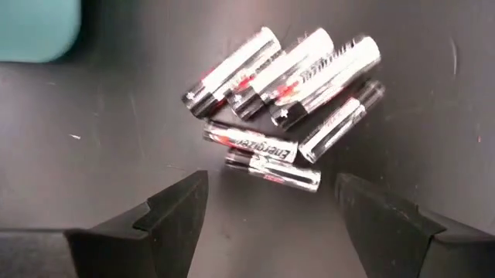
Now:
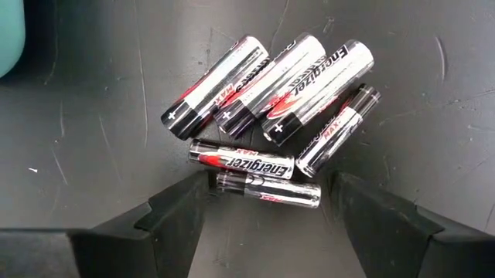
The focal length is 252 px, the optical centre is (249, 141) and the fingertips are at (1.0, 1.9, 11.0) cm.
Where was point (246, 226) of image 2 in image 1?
[250, 203]
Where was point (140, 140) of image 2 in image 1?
[164, 116]
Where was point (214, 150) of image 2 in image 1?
[225, 130]
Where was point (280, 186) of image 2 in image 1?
[283, 168]
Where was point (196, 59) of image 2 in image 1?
[217, 49]
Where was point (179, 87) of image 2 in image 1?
[201, 72]
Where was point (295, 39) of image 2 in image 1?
[306, 33]
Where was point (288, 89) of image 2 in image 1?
[297, 79]
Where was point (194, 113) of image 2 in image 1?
[211, 95]
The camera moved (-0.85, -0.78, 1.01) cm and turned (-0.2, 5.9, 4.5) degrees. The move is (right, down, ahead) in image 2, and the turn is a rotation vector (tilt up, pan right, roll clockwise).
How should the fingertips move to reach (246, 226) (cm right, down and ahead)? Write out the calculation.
Match in image 1: (250, 203)
Lens distortion: small
Without the rotation = (250, 203) rotated by (0.2, -5.9, -4.5) degrees = (229, 203)
Parallax in y = 203 - 226 = -23 px
Pixels from centre = 203 - 141 = 62 px
Depth = (focal length · move down - pixels from centre · move ahead) / parallax = (252 · (-0.78) - 62 · 1.01) / (-23) = (-196.56 - 62.62) / (-23) = -259.18 / (-23) = 11.3 cm
Right of the camera = (x - centre x) · depth / focal length = (246 - 249) · 11.3 / 252 = -0.1 cm
Down from the camera = (y - centre y) · depth / focal length = (226 - 141) · 11.3 / 252 = 3.8 cm
From the fingertips = (right, down, depth) - fingertips = (-0.1, 3.8, 11.3) - (1.0, 1.9, 11.0) = (-1.1, 1.9, 0.3) cm
Between the fingers? no
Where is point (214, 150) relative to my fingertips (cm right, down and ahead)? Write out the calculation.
Match in image 1: (225, 130)
Lens distortion: small
Without the rotation = (225, 130) rotated by (0.2, -5.9, -4.5) degrees = (198, 132)
Parallax in y = 132 - 150 = -18 px
Pixels from centre = 132 - 141 = -9 px
Depth = (focal length · move down - pixels from centre · move ahead) / parallax = (252 · (-0.78) - (-9) · 1.01) / (-18) = (-196.56 - (-9.09)) / (-18) = -187.47 / (-18) = 10.4 cm
Right of the camera = (x - centre x) · depth / focal length = (214 - 249) · 10.4 / 252 = -1.4 cm
Down from the camera = (y - centre y) · depth / focal length = (150 - 141) · 10.4 / 252 = 0.4 cm
From the fingertips = (right, down, depth) - fingertips = (-1.4, 0.4, 10.4) - (1.0, 1.9, 11.0) = (-2.4, -1.5, -0.6) cm
Between the fingers? maybe
